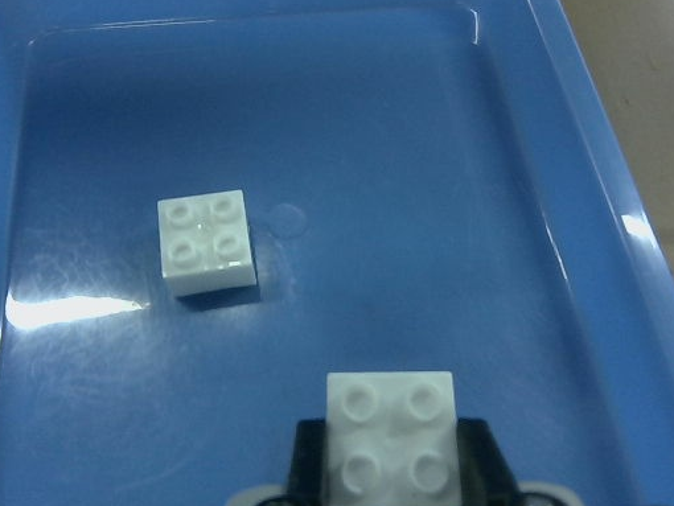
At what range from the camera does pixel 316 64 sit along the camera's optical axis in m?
0.286

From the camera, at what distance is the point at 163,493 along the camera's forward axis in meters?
0.206

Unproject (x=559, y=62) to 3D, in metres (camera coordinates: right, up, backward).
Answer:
(0.093, 0.079, -0.250)

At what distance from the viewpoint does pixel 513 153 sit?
0.875 ft

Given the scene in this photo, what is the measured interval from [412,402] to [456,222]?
0.116 metres

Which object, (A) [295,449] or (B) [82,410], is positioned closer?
(A) [295,449]

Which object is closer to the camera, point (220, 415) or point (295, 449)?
point (295, 449)

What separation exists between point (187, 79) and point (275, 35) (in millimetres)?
49

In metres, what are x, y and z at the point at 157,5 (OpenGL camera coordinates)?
(-0.085, 0.117, -0.286)

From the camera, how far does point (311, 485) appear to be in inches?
4.85

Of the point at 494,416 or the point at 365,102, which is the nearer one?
the point at 494,416

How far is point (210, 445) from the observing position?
21.3cm

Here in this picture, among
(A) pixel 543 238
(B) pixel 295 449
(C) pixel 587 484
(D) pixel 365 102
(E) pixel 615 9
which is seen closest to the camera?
(B) pixel 295 449

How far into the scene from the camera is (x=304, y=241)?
24.7 cm

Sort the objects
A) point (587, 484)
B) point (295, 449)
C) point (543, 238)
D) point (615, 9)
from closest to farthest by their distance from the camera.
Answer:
point (295, 449) → point (587, 484) → point (543, 238) → point (615, 9)

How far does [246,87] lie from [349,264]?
100 millimetres

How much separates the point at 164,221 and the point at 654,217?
0.202 m

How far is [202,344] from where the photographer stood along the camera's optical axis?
22.8cm

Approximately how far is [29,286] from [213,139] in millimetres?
94

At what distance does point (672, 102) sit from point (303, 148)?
17.7cm

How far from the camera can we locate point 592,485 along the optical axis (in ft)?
0.687

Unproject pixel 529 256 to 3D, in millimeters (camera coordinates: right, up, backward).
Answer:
(78, -2, -246)

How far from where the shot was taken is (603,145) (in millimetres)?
232
